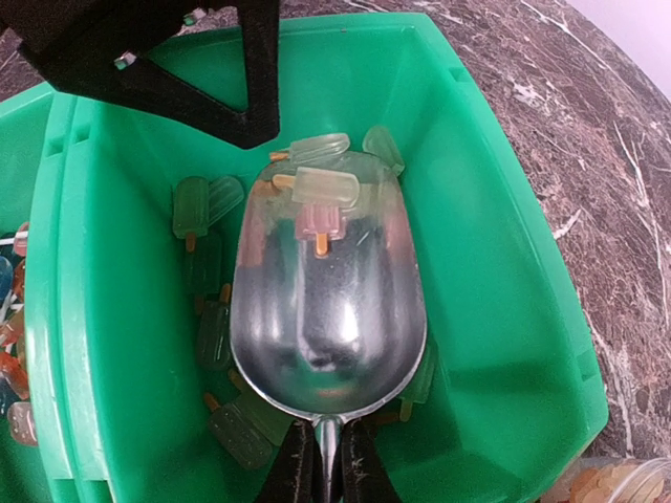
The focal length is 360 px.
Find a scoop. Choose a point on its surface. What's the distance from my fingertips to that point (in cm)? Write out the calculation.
Where the fingertips would meet: pixel (327, 434), depth ≈ 9.4 cm
Scoop: pixel (329, 314), depth ≈ 9.9 cm
Ahead = object depth − fingertip depth = 9.9 − 9.4 = 0.5 cm
Right of the fingertips ≈ 0.1 cm
Down from the fingertips ≈ -3.4 cm
Distance = √(ahead² + right² + down²) = √(0.5² + 0.1² + (-3.4)²) = 3.4 cm
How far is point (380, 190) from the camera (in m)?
0.120
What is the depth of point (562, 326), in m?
0.072
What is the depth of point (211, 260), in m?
0.150
